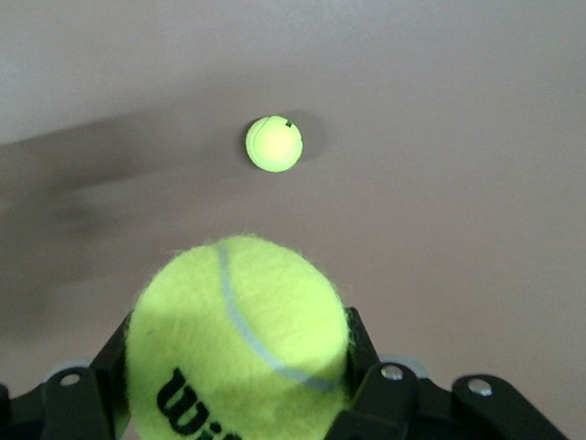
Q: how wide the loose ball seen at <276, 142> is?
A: 6.8cm.
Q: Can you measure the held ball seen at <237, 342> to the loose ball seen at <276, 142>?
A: 42.2cm.
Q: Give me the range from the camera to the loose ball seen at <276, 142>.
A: 52.5cm.
